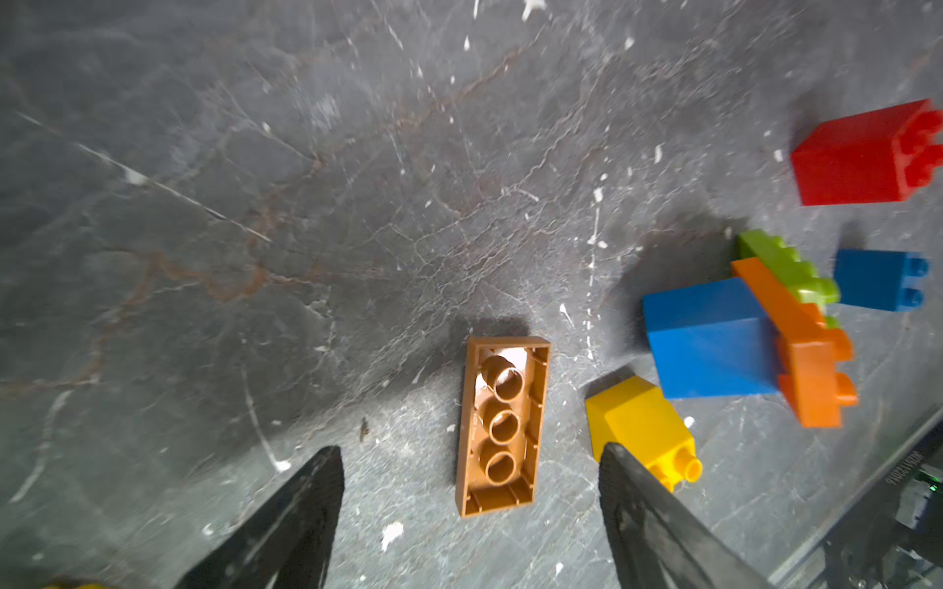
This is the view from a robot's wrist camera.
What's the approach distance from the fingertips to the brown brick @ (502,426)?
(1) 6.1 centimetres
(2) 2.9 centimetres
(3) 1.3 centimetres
2
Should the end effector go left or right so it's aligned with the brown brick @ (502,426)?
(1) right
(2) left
1
